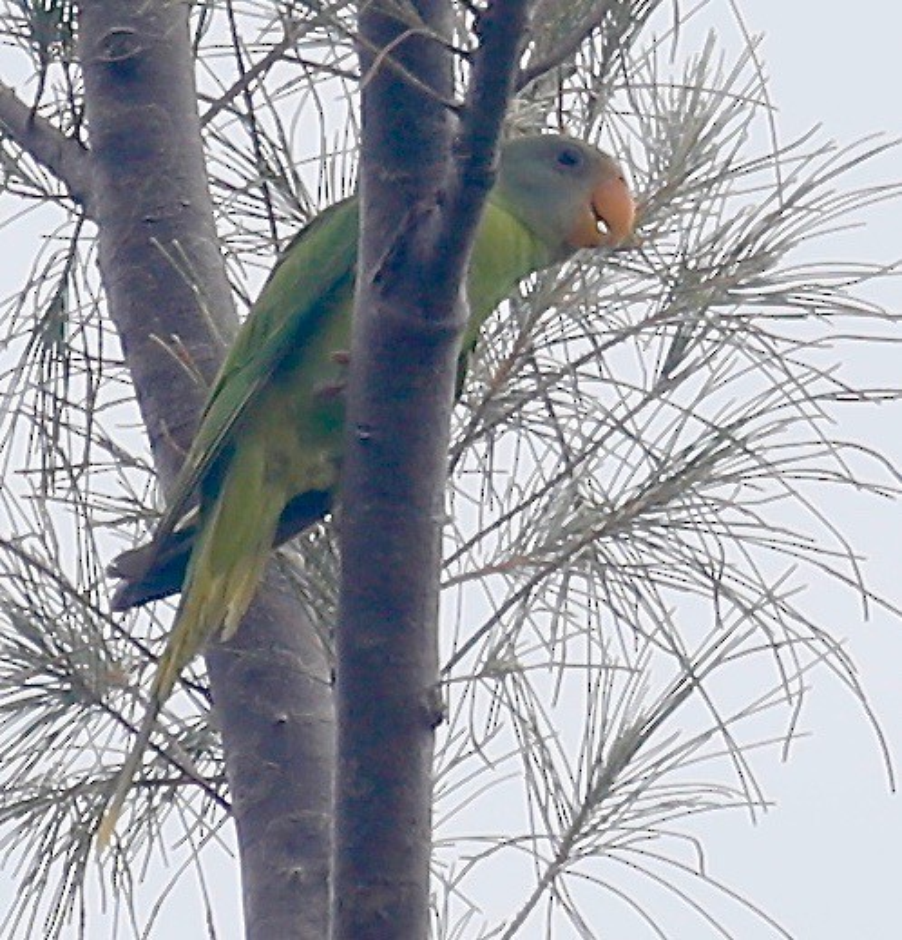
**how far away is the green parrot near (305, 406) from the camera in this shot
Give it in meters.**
1.189 m.

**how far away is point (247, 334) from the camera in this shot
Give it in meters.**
1.155 m.

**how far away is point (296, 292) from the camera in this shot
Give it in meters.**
1.183 m.

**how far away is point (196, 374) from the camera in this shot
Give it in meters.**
1.121 m.

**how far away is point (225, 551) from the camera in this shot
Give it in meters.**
1.139 m.

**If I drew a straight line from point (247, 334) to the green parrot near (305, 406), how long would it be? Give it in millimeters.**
49 mm.

